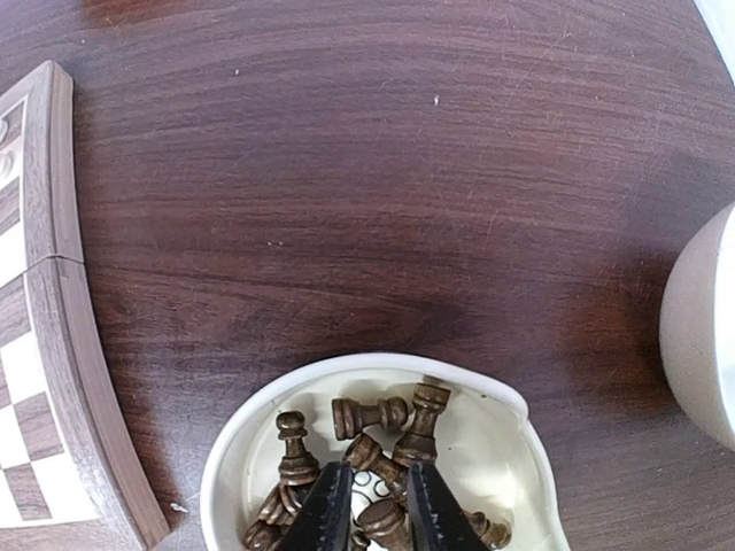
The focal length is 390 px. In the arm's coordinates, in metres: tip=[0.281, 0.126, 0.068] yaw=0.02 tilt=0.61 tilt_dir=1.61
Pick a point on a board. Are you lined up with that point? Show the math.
Board: at (75, 488)
Going straight down, the gripper lands at: (381, 446)
Error right in the image ≈ -0.139 m
Error up in the image ≈ -0.034 m
Image right, in the arm's axes = (cos(yaw), sin(yaw)) = (cos(0.02), sin(0.02)) = (1.000, 0.020)
Image up, in the arm's axes = (-sin(yaw), cos(yaw)) = (-0.020, 1.000)
Move = error right × image right + error up × image up = -0.139 × (1.000, 0.020) + (-0.034) × (-0.020, 1.000) = (-0.138, -0.037) m
Target = tip + move = (0.281, 0.126) + (-0.138, -0.037) = (0.143, 0.089) m
Length of the move = √((-0.138)² + (-0.037)²) = 0.143 m
Lined up (within 0.02 m)? 0.143 ≥ 0.02, so no
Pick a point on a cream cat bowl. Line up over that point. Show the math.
Cream cat bowl: at (494, 465)
Going straight down, the gripper lands at: (381, 446)
Error right in the image ≈ 0.044 m
Error up in the image ≈ -0.013 m
Image right, in the arm's axes = (cos(yaw), sin(yaw)) = (cos(0.02), sin(0.02)) = (1.000, 0.020)
Image up, in the arm's axes = (-sin(yaw), cos(yaw)) = (-0.020, 1.000)
Move = error right × image right + error up × image up = 0.044 × (1.000, 0.020) + (-0.013) × (-0.020, 1.000) = (0.044, -0.012) m
Target = tip + move = (0.281, 0.126) + (0.044, -0.012) = (0.325, 0.114) m
Length of the move = √(0.044² + (-0.012)²) = 0.046 m
Already lined up (within 0.02 m)? 0.046 ≥ 0.02, so no
